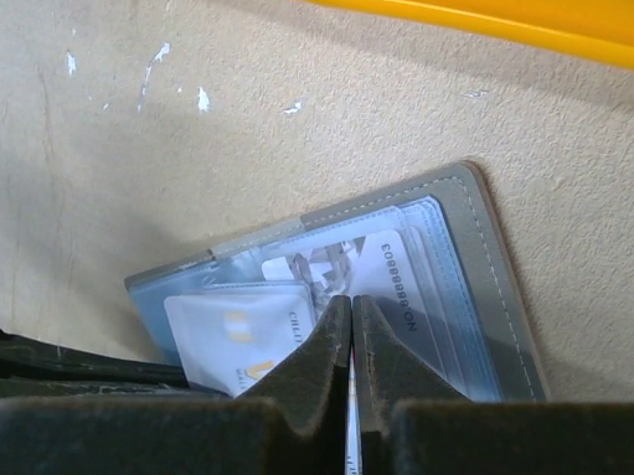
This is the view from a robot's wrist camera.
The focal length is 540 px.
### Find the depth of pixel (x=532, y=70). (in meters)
0.113 meters.

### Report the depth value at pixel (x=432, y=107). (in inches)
5.1 inches.

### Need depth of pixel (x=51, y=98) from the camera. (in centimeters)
22.9 centimeters.

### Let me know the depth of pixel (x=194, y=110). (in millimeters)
180 millimeters.

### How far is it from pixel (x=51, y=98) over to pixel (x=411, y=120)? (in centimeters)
16.5 centimeters.

